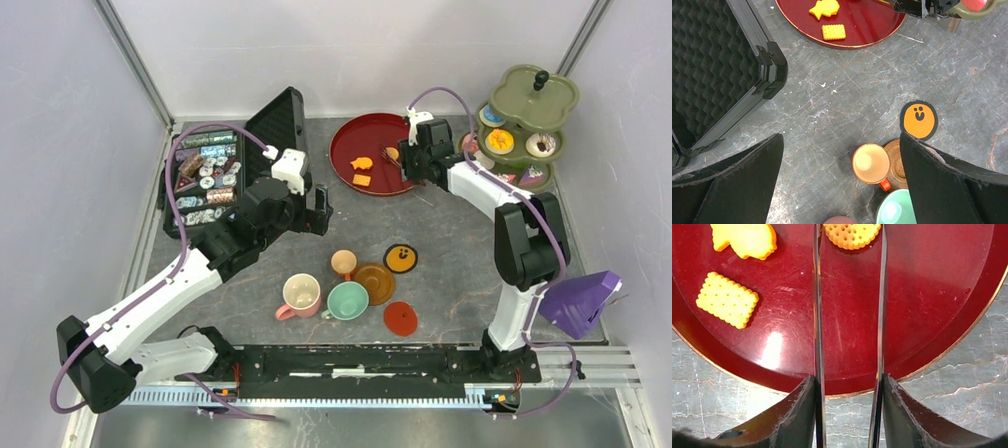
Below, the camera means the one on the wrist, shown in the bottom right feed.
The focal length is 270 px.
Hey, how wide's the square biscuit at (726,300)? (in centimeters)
About 3.2 centimeters

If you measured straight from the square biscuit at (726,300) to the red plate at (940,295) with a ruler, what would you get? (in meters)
About 0.176 meters

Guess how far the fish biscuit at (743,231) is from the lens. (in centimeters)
About 21.1 centimeters

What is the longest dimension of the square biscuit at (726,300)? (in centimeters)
About 4.7 centimeters

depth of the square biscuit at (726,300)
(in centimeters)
About 22.4 centimeters

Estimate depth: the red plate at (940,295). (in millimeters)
About 223 millimeters

